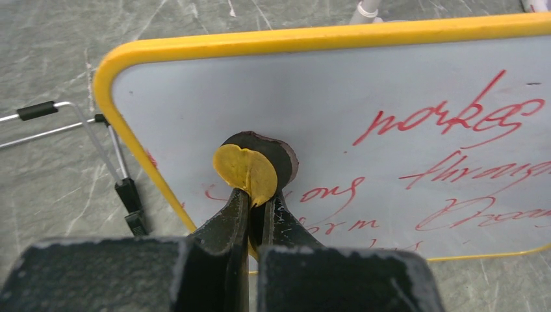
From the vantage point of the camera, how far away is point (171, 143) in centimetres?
13.7

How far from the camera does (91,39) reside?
40.1 cm

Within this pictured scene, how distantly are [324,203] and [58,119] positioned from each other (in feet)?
1.174

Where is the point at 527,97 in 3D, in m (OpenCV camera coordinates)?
(0.115, -0.027, 0.126)

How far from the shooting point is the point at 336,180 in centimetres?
16.7

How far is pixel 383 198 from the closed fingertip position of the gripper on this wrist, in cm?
8.7

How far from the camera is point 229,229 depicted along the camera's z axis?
0.280 feet

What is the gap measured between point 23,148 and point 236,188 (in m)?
0.352

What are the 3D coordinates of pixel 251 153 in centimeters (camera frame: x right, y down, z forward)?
(-1.0, -0.2, 11.8)

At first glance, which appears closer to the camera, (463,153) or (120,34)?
(463,153)

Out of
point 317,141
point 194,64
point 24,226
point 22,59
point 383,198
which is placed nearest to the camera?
point 194,64

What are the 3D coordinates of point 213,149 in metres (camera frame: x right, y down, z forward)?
(-0.031, -0.004, 0.140)

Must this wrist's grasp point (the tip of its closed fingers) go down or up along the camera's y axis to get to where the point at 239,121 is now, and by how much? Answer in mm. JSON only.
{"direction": "up", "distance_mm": 34}

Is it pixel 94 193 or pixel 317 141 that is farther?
pixel 94 193

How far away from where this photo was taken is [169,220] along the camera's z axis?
1.071ft

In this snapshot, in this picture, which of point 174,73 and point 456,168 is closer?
point 174,73

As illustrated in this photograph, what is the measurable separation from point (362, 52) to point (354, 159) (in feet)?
0.206

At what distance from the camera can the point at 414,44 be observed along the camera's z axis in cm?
10.5

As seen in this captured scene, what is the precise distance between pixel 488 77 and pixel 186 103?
0.128 metres

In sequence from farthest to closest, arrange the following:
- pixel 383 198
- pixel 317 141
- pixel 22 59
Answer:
1. pixel 22 59
2. pixel 383 198
3. pixel 317 141

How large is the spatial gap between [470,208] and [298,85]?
0.559 ft

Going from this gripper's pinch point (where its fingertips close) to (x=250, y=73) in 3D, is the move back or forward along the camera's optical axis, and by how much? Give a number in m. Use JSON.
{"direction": "back", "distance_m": 0.038}

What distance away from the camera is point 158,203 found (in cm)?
33.2

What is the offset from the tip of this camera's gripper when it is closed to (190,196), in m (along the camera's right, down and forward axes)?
(-0.045, 0.006, 0.018)

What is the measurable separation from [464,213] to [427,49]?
0.502 ft

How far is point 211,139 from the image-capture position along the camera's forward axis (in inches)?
5.33

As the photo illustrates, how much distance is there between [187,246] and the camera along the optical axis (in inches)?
1.40
